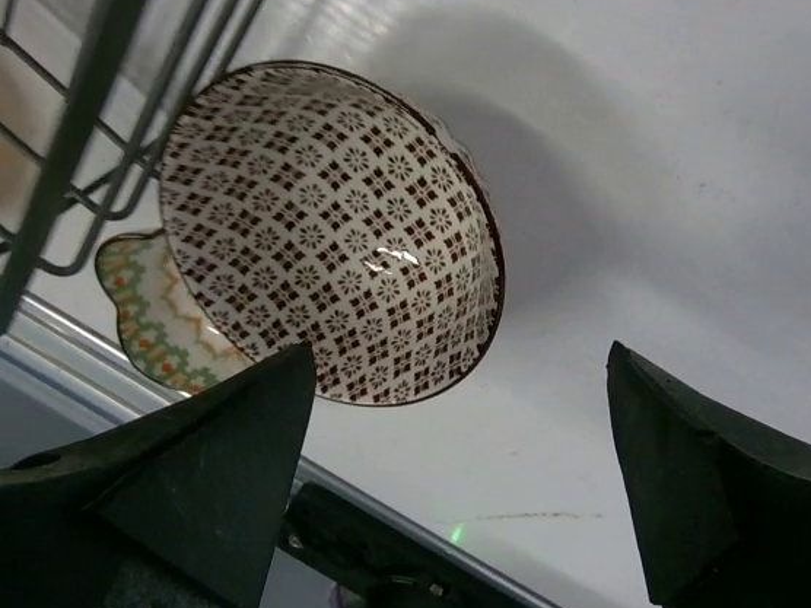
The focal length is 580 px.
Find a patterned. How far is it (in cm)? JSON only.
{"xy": [328, 217], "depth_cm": 22.7}
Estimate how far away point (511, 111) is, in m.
0.199
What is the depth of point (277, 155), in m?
0.205
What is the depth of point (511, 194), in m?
0.215
